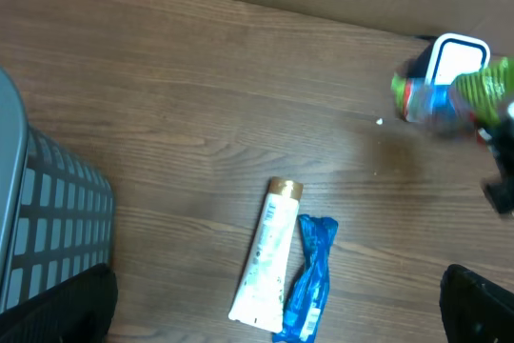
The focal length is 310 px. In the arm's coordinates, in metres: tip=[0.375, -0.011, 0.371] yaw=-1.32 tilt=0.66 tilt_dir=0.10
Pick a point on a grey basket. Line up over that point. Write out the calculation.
Grey basket: pixel (42, 206)
Where the gripper would land: (243, 242)
Error right in the image ~ -0.166 m
Error up in the image ~ 0.034 m
Image right, in the arm's axes = (cos(yaw), sin(yaw)) = (cos(-1.32), sin(-1.32)) = (0.248, -0.969)
Image up, in the arm's axes = (-sin(yaw), cos(yaw)) = (0.969, 0.248)
Move = error right * image right + error up * image up = -0.166 * (0.248, -0.969) + 0.034 * (0.969, 0.248) = (-0.008, 0.169) m
Target = tip + move = (0.375, -0.011) + (-0.008, 0.169) = (0.367, 0.158) m
Distance to move = sqrt((-0.008)**2 + 0.169**2) = 0.169 m
Lined up already (within 0.02 m)? 0.169 >= 0.02, so no
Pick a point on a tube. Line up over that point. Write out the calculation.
Tube: pixel (256, 310)
Where the gripper would land: (243, 242)
Error right in the image ~ 0.020 m
Error up in the image ~ -0.092 m
Image right, in the arm's axes = (cos(yaw), sin(yaw)) = (cos(-1.32), sin(-1.32)) = (0.248, -0.969)
Image up, in the arm's axes = (-sin(yaw), cos(yaw)) = (0.969, 0.248)
Move = error right * image right + error up * image up = 0.020 * (0.248, -0.969) + (-0.092) * (0.969, 0.248) = (-0.084, -0.042) m
Target = tip + move = (0.375, -0.011) + (-0.084, -0.042) = (0.291, -0.053) m
Distance to move = sqrt((-0.084)**2 + (-0.042)**2) = 0.094 m
Lined up already (within 0.02 m)? 0.094 >= 0.02, so no
